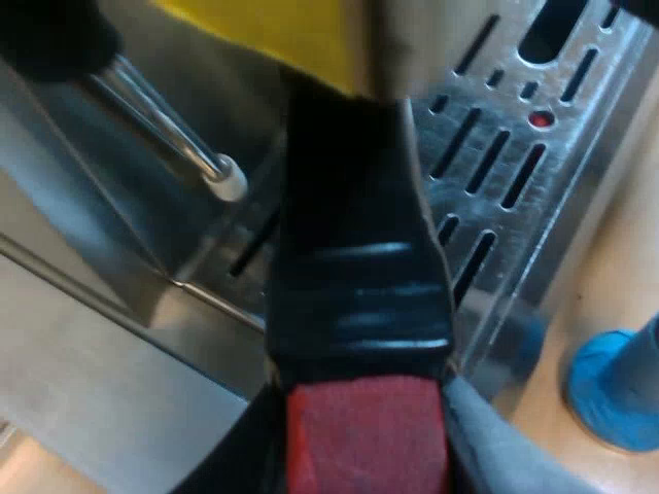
[INFO] measured depth of the slotted drip tray at (515, 154): 0.264 meters
[INFO] Euclidean the slotted drip tray at (515, 154)–the blue tamper at (618, 391): 0.103 meters
[INFO] the dark handle at (355, 237) camera range: 0.092 meters
[INFO] depth of the blue tamper at (618, 391): 0.243 meters
[INFO] depth of the spot at pixel (210, 207): 0.249 meters
[INFO] camera depth of the steam wand at (165, 129): 0.195 meters
[INFO] the spot at pixel (181, 240) or the spot at pixel (470, 383) in front: the spot at pixel (470, 383)
[INFO] the spot at pixel (512, 324) camera range: 0.232 meters
